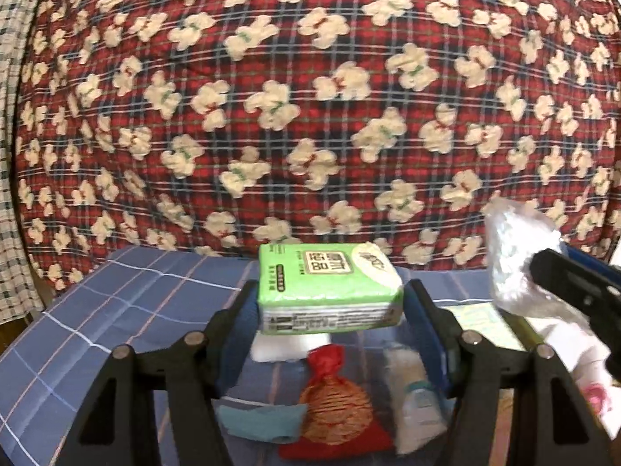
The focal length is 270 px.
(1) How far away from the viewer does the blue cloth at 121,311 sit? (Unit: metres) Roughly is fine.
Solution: about 0.26m
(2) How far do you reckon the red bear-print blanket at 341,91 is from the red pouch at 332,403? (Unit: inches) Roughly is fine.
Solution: about 14in
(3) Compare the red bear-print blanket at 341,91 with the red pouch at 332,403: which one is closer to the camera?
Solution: the red pouch
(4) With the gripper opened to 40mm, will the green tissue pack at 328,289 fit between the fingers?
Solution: no
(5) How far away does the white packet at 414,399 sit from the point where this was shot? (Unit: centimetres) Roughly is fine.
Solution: about 17cm
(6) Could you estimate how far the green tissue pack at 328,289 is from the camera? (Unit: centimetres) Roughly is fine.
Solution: about 11cm
